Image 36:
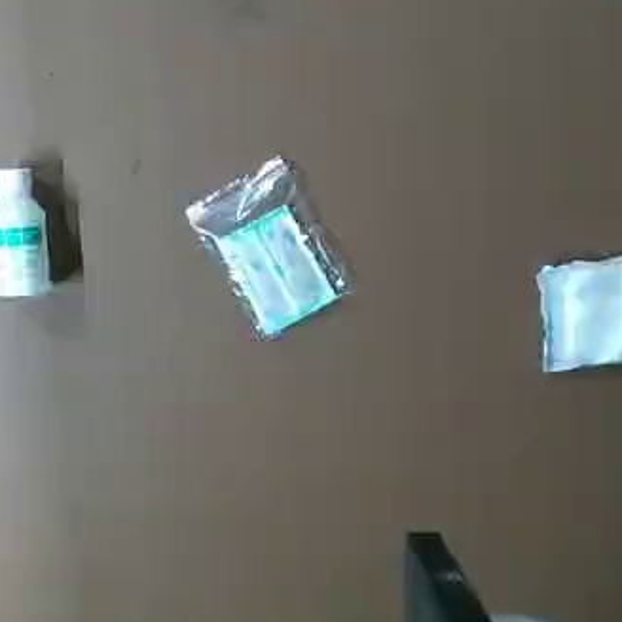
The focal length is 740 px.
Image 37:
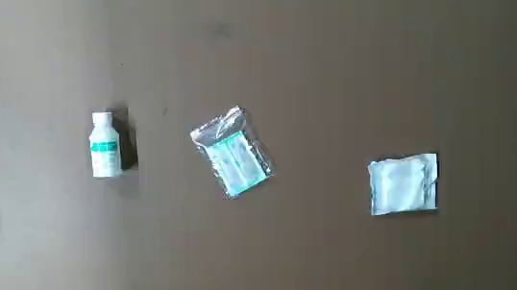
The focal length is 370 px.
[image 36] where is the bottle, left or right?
left
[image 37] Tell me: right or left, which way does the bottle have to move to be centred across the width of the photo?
right
